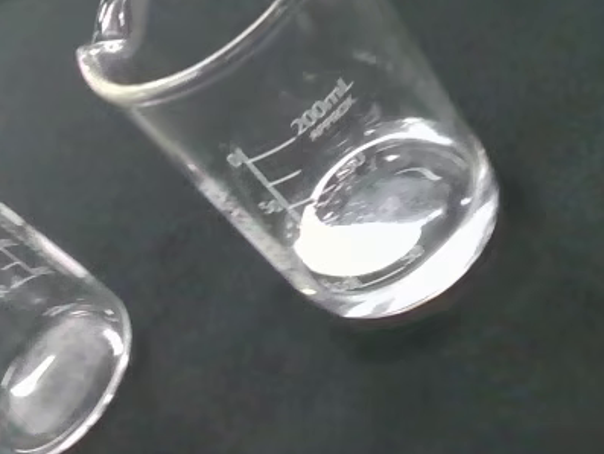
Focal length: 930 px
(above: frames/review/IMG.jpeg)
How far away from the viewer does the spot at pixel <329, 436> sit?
Roughly 0.233 m.
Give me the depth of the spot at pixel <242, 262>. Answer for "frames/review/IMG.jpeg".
Roughly 0.287 m.
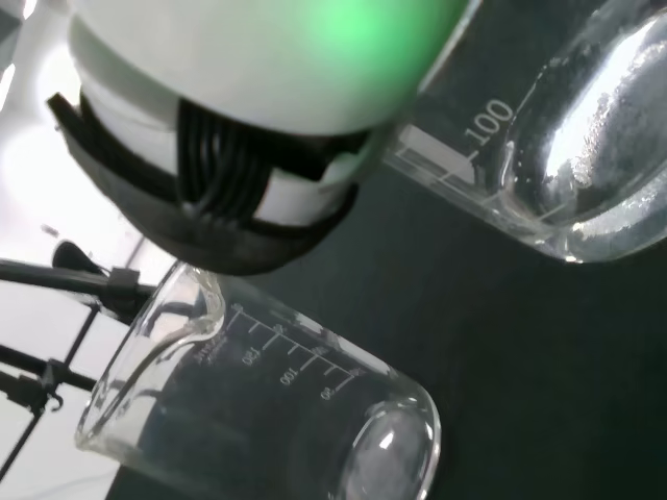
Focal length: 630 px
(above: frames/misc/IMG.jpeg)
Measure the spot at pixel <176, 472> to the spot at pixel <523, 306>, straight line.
Roughly 0.117 m.
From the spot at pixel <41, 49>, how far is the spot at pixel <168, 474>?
Roughly 5.481 m.
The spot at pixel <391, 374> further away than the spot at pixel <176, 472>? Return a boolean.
True
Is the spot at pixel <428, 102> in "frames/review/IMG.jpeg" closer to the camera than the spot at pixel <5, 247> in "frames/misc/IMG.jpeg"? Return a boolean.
True
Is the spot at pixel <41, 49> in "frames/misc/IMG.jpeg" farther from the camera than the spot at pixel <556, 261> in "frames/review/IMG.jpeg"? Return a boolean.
True
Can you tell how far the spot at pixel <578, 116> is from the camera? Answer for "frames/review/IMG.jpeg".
Roughly 0.252 m.
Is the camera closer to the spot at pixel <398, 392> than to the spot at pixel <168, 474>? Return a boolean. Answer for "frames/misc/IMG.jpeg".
False
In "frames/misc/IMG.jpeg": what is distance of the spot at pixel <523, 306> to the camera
Roughly 0.206 m.
